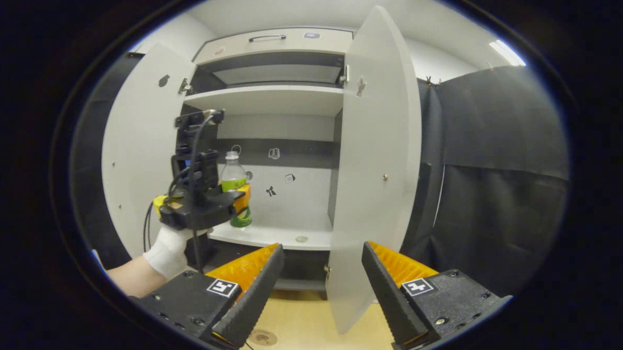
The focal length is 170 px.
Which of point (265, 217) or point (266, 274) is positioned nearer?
point (266, 274)

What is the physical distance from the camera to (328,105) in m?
0.464

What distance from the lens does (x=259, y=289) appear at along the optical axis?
78 mm

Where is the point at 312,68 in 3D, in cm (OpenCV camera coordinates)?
(-0.2, -42.6, 47.6)

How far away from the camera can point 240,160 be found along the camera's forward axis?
2.013 feet

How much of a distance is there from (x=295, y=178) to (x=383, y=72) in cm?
51.5

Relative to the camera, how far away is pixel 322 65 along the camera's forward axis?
0.443 meters

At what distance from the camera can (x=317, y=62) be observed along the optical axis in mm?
425

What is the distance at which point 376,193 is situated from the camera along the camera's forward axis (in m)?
0.198

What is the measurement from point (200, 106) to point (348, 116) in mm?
472

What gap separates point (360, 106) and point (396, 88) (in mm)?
128

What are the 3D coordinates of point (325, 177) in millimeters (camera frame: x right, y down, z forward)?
(54, 9, 629)

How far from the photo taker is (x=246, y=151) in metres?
0.610

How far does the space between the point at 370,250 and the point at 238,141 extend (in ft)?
2.073

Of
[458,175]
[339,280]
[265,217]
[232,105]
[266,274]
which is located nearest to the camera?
[266,274]

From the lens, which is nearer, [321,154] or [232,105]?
[232,105]

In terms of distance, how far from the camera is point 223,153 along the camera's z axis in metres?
0.608

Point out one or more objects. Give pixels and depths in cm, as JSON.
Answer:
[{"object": "shelf", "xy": [276, 235], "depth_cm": 47.1}]
